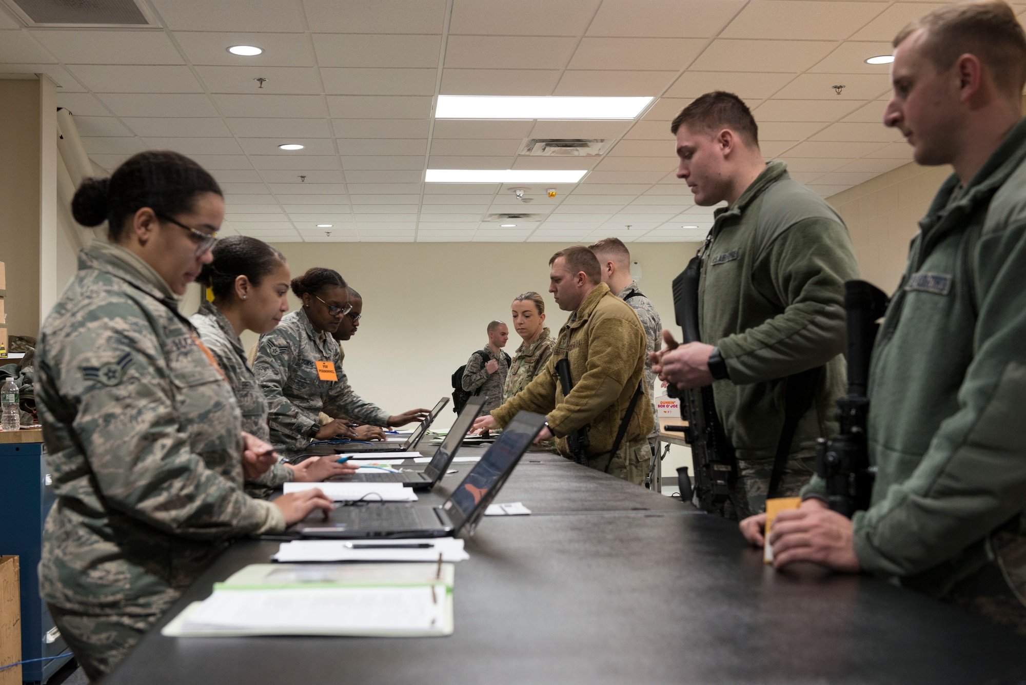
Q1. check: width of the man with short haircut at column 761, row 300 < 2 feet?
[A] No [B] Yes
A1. [B] Yes

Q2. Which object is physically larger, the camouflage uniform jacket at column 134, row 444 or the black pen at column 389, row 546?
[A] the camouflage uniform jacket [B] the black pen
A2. [A] the camouflage uniform jacket

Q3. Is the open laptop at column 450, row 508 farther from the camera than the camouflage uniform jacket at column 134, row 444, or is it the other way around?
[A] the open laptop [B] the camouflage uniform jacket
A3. [A] the open laptop

